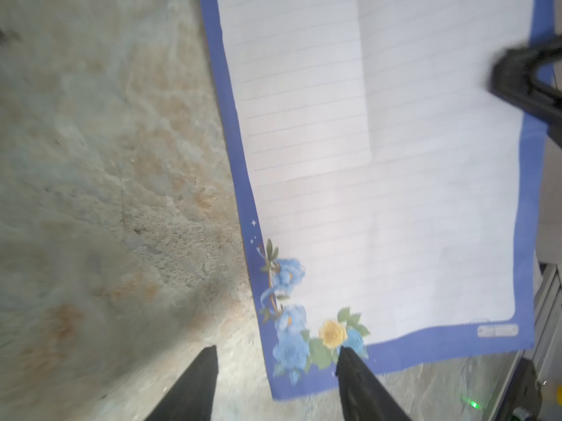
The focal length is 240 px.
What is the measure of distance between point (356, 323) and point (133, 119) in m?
0.172

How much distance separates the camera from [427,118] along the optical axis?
127 millimetres

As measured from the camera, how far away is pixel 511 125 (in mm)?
122

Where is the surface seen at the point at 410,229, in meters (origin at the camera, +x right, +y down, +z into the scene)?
(0.078, 0.011, 0.142)

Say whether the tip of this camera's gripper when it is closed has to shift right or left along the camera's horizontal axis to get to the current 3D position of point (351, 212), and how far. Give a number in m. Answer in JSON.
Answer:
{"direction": "right", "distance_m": 0.045}

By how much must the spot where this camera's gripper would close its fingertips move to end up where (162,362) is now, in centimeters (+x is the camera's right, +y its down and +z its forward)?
(-5.8, 1.5, 2.3)

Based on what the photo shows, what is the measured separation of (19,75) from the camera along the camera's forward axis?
0.331 ft

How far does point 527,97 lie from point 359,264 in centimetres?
10.8

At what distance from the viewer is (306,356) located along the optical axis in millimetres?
151

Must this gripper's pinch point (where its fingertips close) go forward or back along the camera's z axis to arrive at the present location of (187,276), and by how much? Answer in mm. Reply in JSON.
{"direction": "forward", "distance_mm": 33}

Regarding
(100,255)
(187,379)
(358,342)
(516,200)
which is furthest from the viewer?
(358,342)

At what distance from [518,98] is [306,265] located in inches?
5.09

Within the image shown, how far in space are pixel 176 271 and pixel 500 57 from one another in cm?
18.5

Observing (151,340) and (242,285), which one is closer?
(151,340)

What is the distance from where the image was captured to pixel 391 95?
0.129 m

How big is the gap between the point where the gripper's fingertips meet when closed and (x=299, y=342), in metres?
0.065

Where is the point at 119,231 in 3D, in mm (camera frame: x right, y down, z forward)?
(-78, 10, 112)

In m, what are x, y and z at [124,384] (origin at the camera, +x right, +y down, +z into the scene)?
(-0.073, 0.076, 0.105)

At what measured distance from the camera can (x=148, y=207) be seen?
119 mm

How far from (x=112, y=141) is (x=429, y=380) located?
1.031 feet

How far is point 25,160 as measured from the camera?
98mm

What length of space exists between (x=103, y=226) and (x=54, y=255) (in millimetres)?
21

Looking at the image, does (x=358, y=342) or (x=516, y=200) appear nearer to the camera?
(x=516, y=200)

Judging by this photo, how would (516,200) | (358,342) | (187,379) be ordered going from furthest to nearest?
(358,342) > (516,200) > (187,379)

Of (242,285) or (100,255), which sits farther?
(242,285)

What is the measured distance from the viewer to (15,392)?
0.088 metres

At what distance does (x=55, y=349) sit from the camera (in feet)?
0.312
